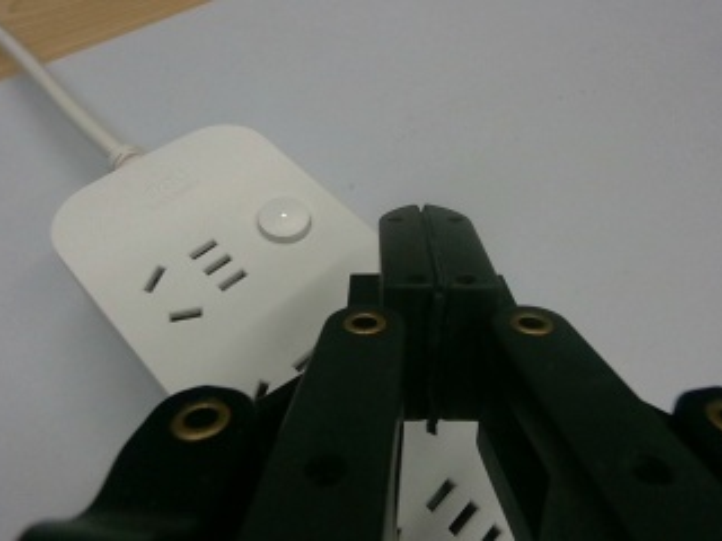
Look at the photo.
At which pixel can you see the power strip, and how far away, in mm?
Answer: (195, 264), 129 millimetres
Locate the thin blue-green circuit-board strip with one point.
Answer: Not found
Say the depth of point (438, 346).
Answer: Roughly 84 millimetres
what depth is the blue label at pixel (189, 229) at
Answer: Blue label not visible
